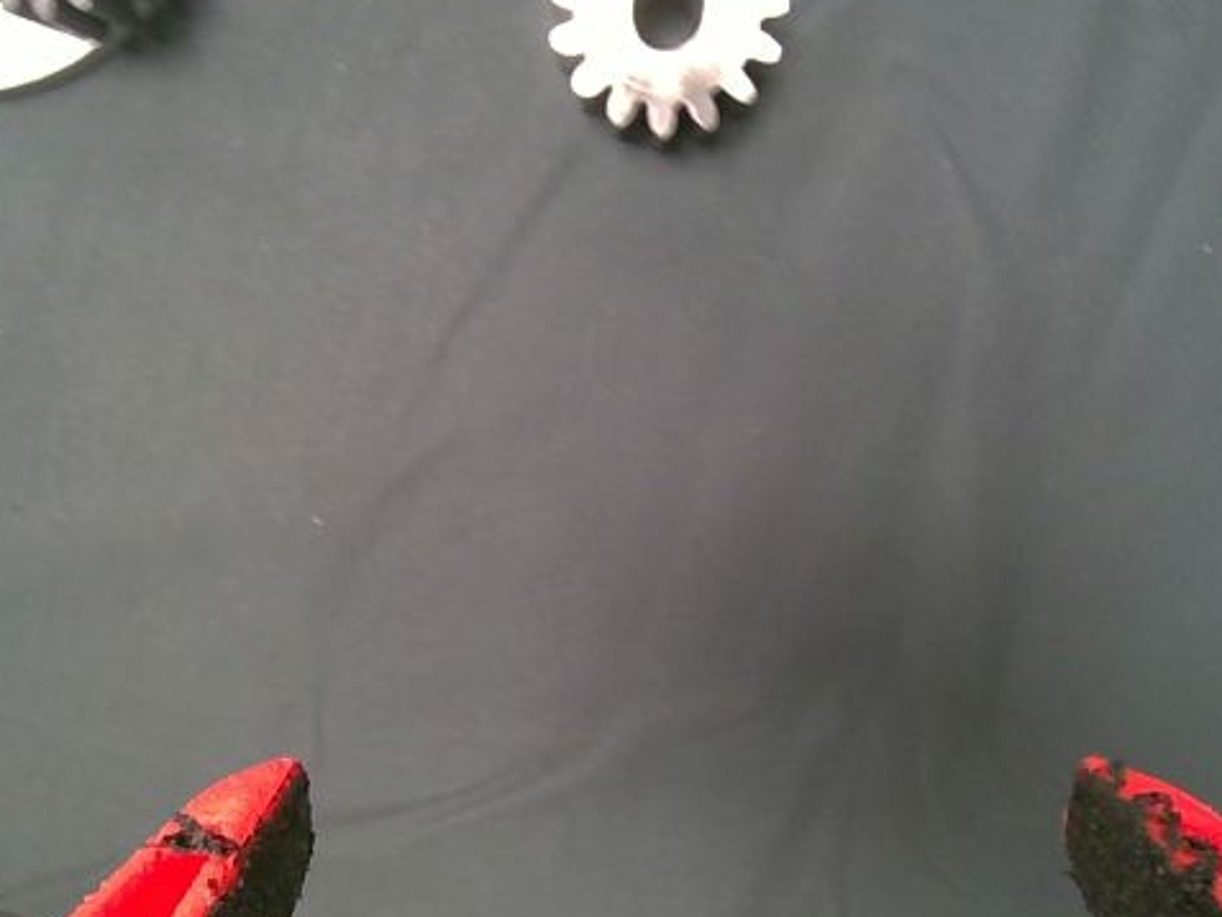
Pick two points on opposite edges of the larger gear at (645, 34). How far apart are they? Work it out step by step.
Physical size ≈ 4.6 cm
Opposite edges: (552, 34), (767, 34)
Size in pixels = 767 - 552 = 215 px
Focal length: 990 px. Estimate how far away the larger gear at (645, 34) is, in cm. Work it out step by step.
Distance = focal length · physical size / size in pixels = 990 · 4.6 / 215 = 21.2 cm
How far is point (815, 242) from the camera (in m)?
0.247
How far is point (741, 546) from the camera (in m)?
0.269
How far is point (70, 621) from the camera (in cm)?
27.6
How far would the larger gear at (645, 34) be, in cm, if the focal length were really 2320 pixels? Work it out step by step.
Distance = focal length · physical size / size in pixels = 2320 · 4.6 / 215 = 49.6 cm
